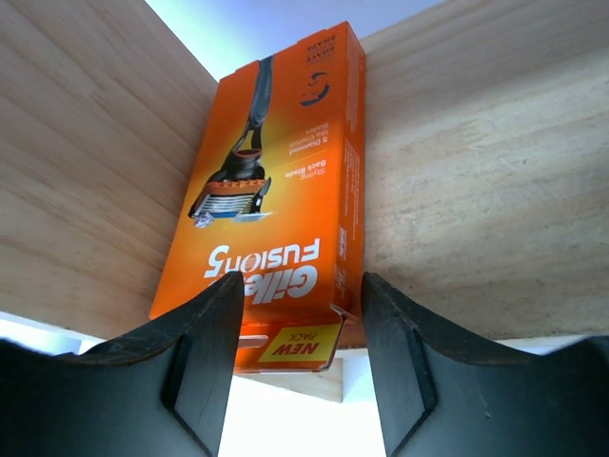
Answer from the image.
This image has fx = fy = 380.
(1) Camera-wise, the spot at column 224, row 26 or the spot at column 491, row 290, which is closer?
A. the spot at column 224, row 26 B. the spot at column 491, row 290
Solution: B
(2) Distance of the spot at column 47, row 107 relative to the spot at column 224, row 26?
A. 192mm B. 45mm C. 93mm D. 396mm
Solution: A
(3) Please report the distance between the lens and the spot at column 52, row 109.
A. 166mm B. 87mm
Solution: A
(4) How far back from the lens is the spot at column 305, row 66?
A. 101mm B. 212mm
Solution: B
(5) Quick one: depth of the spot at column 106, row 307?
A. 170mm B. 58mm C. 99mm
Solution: A
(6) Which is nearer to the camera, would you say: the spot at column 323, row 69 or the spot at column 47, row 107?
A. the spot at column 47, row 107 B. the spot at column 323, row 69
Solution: A
